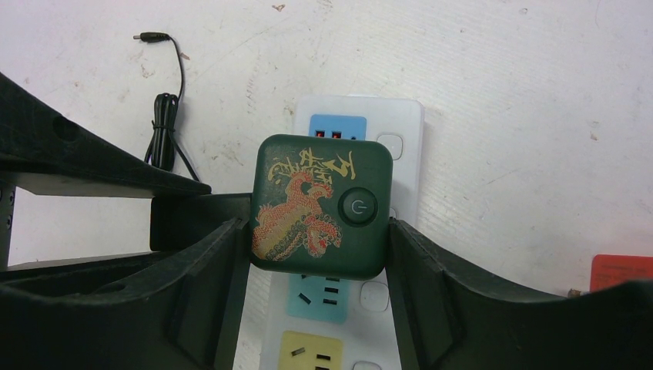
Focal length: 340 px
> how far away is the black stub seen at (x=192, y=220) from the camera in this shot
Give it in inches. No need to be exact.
6 inches
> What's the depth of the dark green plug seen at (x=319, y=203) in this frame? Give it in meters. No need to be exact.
0.13 meters
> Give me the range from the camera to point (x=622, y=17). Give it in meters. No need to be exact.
0.20 meters
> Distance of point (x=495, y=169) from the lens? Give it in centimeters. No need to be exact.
20 centimeters
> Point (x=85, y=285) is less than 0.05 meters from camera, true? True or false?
False
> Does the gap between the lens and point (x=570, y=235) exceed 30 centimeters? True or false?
False
